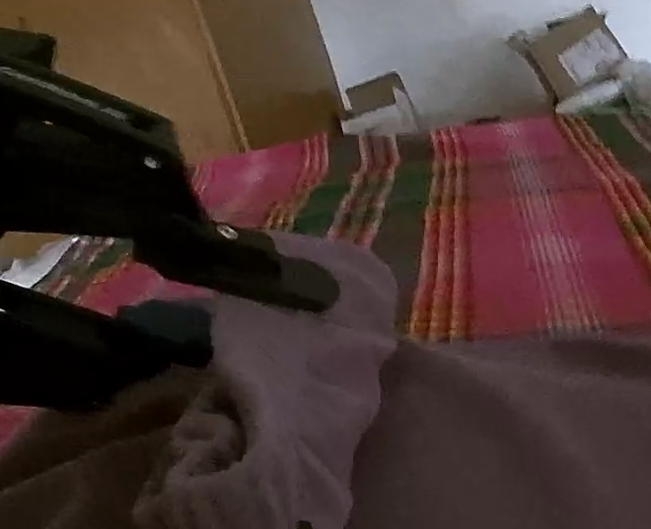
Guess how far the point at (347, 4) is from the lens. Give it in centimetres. 146.2 cm
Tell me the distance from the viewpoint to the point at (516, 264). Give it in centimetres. 33.5 cm
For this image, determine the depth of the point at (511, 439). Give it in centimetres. 17.2 cm
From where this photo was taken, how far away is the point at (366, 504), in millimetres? 163 mm
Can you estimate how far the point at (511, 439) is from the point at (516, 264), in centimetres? 17.9 cm
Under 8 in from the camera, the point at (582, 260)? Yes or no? no
